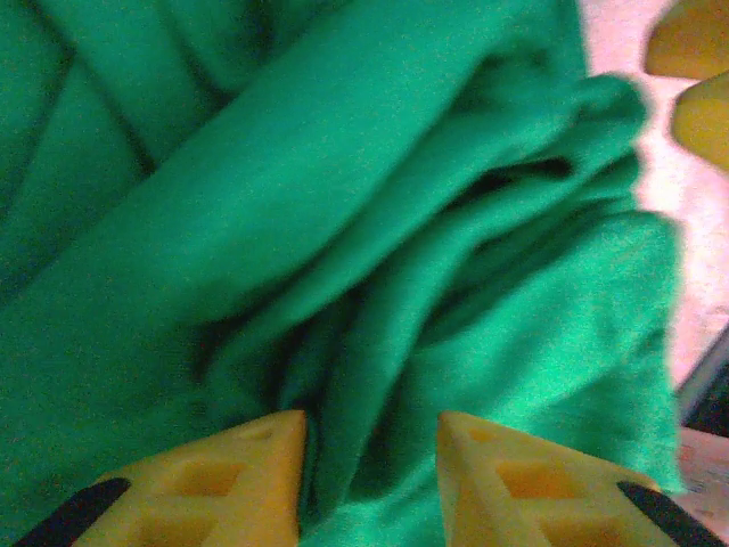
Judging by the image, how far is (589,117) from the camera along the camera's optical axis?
0.373 feet

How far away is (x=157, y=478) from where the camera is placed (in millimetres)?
64

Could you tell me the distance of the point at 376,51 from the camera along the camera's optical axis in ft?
0.258

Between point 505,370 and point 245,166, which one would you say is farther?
point 505,370

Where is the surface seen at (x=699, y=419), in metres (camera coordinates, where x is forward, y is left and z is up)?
(0.350, -0.268, -0.117)

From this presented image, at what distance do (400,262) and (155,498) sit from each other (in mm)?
60

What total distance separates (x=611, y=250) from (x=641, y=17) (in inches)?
10.25

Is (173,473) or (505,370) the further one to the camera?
(505,370)

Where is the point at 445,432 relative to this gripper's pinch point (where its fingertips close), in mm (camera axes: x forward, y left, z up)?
(-11, -14, 5)

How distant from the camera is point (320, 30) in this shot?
0.079 m

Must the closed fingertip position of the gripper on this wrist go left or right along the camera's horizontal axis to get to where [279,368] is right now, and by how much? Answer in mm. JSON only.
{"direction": "left", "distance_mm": 20}

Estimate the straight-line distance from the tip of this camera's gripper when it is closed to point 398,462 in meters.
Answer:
0.014

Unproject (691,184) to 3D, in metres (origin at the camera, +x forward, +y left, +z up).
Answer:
(0.343, -0.256, 0.069)

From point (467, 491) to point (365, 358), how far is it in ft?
0.108

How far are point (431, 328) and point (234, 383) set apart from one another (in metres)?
0.044

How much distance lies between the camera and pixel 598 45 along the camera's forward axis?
0.813ft

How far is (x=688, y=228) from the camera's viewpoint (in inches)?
13.35

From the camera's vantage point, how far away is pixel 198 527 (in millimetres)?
58

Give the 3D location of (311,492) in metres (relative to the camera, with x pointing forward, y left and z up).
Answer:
(0.093, 0.011, -0.047)

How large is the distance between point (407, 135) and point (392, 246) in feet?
0.071

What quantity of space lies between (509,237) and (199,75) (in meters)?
0.080

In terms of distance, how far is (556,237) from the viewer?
0.113m

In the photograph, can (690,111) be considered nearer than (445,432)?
No

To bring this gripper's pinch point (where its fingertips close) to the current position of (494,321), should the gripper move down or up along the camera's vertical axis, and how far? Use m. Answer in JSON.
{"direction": "up", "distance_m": 0.023}

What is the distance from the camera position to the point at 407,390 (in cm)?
10.0
